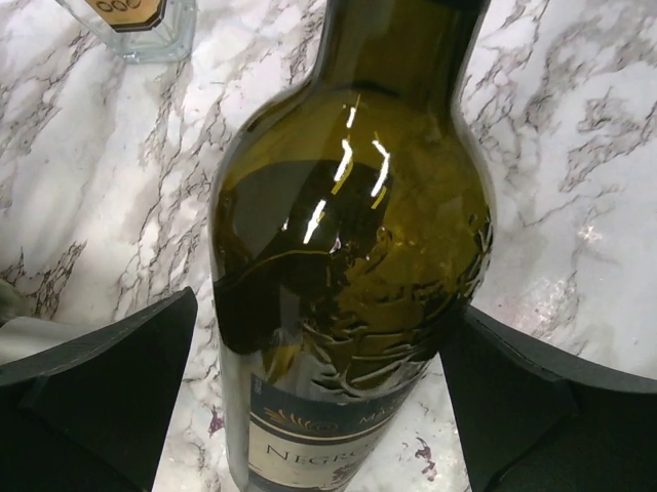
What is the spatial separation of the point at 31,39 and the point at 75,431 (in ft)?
1.34

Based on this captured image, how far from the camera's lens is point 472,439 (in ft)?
0.36

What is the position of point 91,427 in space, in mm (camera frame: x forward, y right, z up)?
(87, -52, -39)

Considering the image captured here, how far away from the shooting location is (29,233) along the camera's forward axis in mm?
319

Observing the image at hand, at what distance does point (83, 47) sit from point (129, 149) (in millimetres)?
110

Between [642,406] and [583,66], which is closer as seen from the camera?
[642,406]

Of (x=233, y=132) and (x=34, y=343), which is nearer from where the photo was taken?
(x=34, y=343)

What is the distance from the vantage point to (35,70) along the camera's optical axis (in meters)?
0.34

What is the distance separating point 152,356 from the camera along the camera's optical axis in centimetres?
11.5

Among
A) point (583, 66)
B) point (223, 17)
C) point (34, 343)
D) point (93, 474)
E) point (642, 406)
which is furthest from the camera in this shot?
point (223, 17)

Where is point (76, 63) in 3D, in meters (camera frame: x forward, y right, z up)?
(0.337, -0.217, 0.160)

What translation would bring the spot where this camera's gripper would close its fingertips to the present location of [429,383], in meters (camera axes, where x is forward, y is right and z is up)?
(0.100, 0.067, -0.064)

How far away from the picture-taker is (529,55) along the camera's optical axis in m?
0.27

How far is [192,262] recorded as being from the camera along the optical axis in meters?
0.29

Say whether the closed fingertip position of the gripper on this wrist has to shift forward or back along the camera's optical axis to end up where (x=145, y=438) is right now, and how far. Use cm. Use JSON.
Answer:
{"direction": "back", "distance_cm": 3.8}

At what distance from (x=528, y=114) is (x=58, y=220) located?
14.06 inches

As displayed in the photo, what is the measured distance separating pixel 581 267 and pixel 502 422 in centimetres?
19.3

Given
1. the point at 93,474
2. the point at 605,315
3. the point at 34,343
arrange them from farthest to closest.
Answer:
the point at 605,315 → the point at 34,343 → the point at 93,474

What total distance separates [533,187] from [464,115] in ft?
0.22

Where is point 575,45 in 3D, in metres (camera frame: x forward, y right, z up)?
(0.265, 0.163, 0.137)

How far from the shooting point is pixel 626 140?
251 mm

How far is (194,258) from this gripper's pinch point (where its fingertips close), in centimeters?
16.9

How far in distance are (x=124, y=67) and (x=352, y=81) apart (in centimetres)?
32.5

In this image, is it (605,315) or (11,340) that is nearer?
(11,340)

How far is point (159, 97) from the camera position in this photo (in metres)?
0.32

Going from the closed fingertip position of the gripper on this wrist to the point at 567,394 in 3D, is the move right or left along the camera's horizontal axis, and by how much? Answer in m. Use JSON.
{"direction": "right", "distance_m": 0.046}

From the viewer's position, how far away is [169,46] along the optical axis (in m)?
0.30
